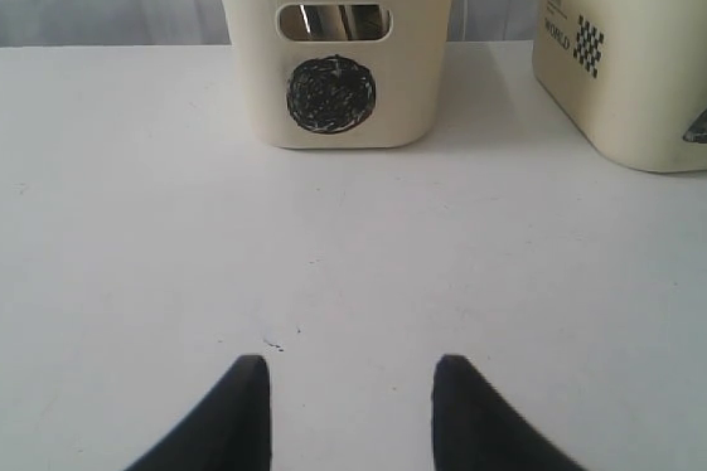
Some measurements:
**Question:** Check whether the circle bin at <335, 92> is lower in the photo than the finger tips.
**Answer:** No.

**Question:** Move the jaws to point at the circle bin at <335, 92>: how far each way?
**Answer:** 0.8 cm left and 0.9 cm up.

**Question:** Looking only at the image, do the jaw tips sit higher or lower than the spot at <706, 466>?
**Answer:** Higher.

